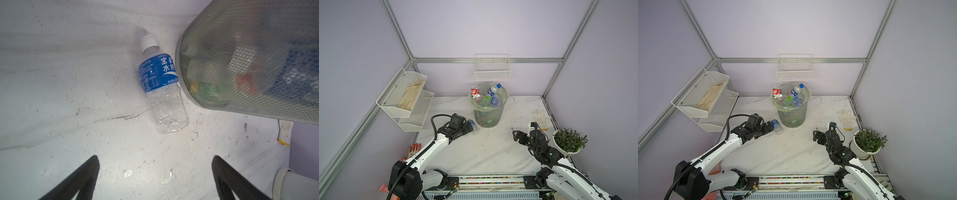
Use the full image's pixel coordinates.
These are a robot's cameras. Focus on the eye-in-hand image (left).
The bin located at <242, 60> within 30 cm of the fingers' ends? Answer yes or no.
yes

